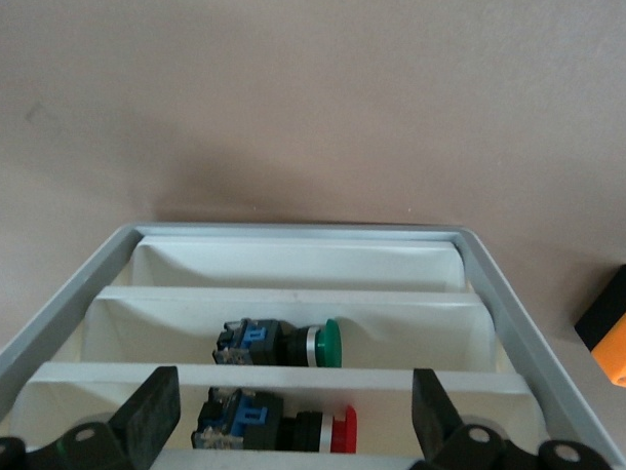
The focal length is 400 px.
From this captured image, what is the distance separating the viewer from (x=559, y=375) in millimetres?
187

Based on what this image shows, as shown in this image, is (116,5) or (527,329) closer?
(527,329)

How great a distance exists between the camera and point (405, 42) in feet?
0.852

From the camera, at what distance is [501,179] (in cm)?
29.9

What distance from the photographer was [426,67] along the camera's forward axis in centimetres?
26.5

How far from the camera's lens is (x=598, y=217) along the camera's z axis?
30.7cm

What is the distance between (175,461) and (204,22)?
0.254 m

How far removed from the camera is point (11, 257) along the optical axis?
371 millimetres

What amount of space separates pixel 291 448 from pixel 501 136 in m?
0.246

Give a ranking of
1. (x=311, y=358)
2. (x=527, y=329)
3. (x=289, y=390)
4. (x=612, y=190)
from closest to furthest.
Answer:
(x=289, y=390) → (x=527, y=329) → (x=311, y=358) → (x=612, y=190)

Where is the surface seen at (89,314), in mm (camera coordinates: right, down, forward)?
(-140, 50, 250)

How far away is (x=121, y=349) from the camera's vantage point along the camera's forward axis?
0.905 feet

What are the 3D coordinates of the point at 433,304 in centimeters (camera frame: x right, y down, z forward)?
(7.6, 4.4, 24.9)

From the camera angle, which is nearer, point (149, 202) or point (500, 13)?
point (500, 13)

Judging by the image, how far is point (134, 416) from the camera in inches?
4.56

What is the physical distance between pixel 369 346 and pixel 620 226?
0.743ft

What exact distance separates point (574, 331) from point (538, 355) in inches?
8.19

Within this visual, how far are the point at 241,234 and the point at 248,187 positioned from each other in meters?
0.038

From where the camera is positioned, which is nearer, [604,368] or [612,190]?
[612,190]

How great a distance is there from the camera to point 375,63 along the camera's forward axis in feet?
0.876

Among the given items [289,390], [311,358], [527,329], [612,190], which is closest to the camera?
[289,390]

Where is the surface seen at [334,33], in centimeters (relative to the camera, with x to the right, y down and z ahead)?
(1.4, -13.2, 26.1)
